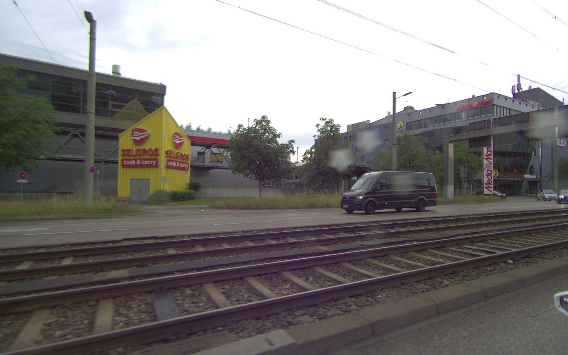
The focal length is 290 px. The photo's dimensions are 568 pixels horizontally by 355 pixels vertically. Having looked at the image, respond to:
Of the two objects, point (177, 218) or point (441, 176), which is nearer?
point (177, 218)

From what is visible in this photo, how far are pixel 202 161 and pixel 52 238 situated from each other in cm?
3551

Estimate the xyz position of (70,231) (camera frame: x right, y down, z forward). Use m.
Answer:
(-6.82, 1.58, 9.22)

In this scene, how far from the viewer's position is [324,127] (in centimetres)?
2968

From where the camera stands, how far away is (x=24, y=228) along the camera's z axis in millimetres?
10195

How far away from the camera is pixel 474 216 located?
13.6 metres

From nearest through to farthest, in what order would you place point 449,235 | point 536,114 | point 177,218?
point 449,235, point 177,218, point 536,114

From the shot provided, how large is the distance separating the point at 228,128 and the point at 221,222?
4372 cm

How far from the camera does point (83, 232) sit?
8801 millimetres

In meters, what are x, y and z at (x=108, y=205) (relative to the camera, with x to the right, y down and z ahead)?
(-10.60, 1.46, 17.34)

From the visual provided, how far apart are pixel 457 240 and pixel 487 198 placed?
114 ft

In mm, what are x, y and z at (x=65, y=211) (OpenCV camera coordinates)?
(-12189, 1691, 16063)

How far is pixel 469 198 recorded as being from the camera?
111 feet

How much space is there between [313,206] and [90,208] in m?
14.5

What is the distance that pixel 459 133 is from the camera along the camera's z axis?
105 ft

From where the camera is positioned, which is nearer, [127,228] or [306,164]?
[127,228]

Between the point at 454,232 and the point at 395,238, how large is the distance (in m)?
2.58

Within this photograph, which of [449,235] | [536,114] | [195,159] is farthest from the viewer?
[195,159]

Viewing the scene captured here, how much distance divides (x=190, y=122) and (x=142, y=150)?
21.7m

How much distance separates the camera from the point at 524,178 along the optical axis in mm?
70173

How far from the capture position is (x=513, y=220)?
12.2 metres

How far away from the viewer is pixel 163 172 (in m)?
28.5

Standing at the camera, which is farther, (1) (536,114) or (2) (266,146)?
(1) (536,114)
